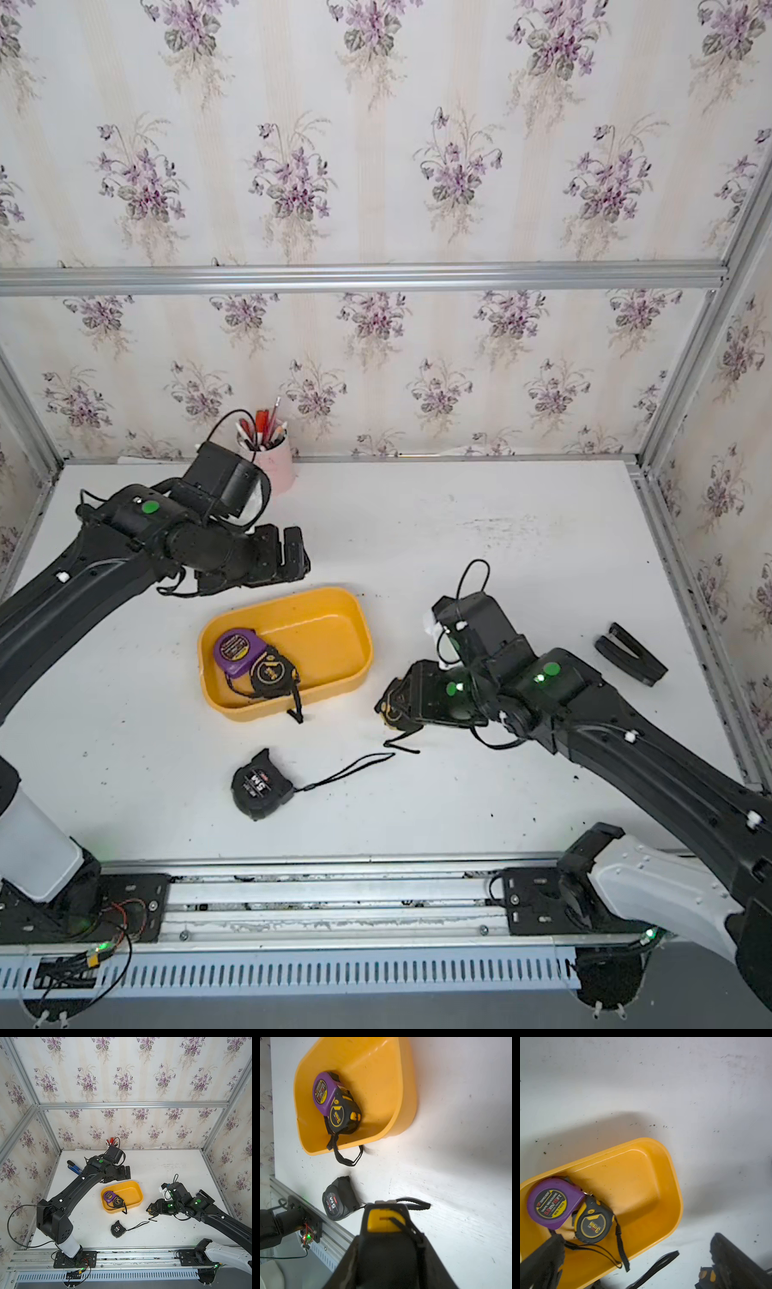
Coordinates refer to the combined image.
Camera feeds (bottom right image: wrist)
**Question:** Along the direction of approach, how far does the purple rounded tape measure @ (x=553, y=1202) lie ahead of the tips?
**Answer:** Roughly 111 millimetres ahead of the tips.

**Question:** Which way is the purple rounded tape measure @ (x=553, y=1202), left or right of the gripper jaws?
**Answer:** Pretty sure it's left.

